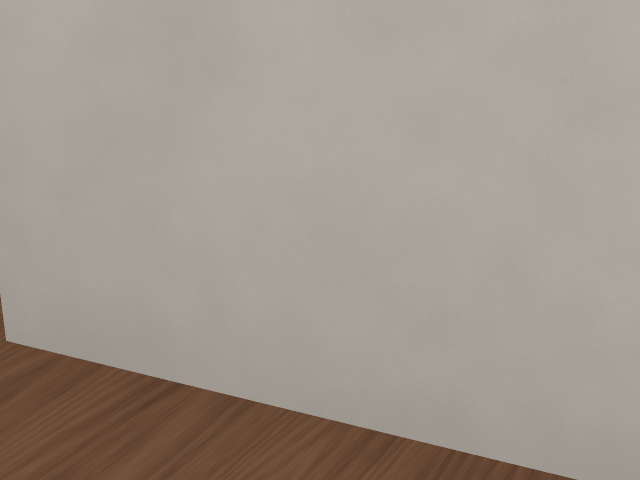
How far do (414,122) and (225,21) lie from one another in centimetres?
6.4

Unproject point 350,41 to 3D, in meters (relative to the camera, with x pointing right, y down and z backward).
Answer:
(0.009, -0.056, -0.284)

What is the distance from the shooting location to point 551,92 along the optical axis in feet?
0.87

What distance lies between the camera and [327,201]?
1.000ft

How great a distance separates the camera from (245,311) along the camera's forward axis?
13.06 inches

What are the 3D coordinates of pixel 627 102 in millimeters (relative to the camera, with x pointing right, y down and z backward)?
(79, -35, -259)

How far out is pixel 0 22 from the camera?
0.33 metres

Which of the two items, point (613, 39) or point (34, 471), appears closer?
point (613, 39)

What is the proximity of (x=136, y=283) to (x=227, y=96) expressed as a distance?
0.08 m

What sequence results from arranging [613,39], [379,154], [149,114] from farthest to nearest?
[149,114], [379,154], [613,39]

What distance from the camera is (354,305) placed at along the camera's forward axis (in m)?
0.31

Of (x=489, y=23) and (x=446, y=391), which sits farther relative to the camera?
(x=446, y=391)

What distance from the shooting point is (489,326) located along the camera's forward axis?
0.30 m

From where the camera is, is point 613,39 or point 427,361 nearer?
point 613,39

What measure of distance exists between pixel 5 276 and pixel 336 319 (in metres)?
0.13

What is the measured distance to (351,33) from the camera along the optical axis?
0.929ft

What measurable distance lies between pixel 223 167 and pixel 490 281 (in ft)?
0.29

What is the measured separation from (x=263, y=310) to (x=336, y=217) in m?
0.04

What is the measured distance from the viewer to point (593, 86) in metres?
0.26

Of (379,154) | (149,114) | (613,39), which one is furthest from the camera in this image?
(149,114)

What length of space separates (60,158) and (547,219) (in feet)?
0.54

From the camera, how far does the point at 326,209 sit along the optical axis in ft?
1.00

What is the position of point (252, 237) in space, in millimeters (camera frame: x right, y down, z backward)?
(-21, -1, -321)
